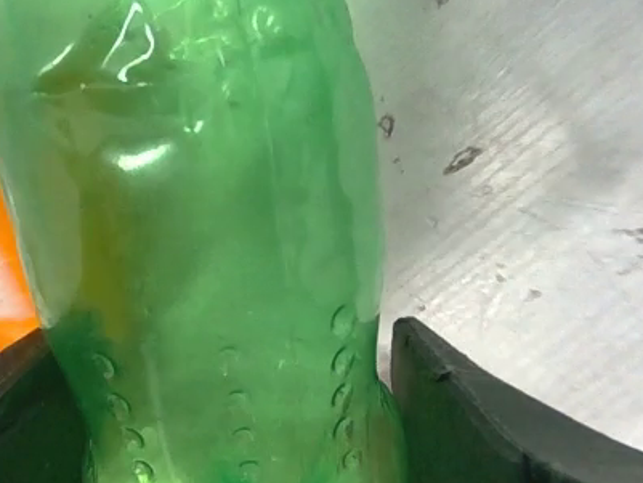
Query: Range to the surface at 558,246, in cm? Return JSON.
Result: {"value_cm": 20.2}
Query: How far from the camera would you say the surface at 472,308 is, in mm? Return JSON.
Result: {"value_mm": 211}
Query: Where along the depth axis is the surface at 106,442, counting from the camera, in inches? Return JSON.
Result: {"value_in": 4.4}
